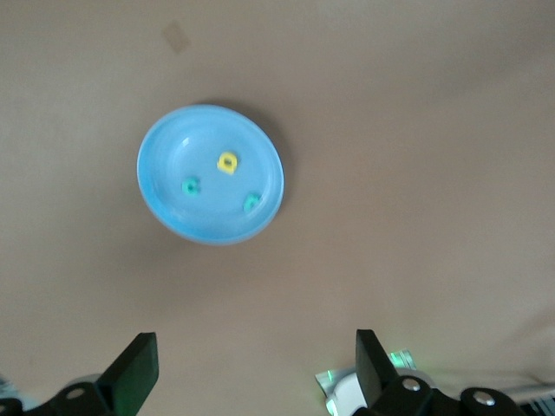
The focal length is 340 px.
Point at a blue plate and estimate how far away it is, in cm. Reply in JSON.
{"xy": [211, 171], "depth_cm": 46.7}
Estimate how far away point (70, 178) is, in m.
0.479
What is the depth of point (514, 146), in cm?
45.1
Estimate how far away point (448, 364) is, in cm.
65.8
